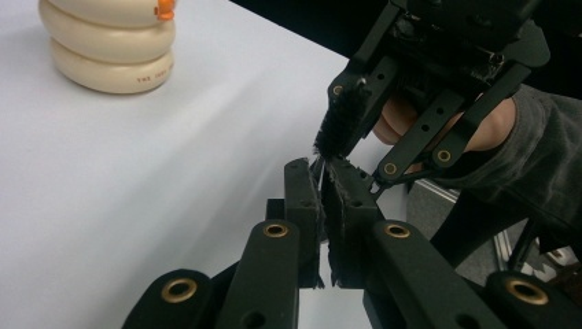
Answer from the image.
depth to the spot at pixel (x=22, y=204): 18.6 centimetres
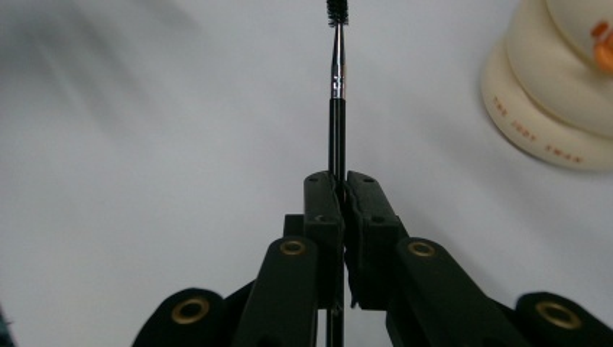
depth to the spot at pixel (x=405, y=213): 17.6 centimetres
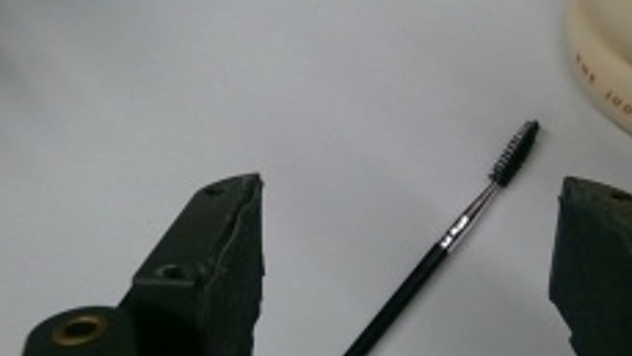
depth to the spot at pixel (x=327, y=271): 20.8 centimetres
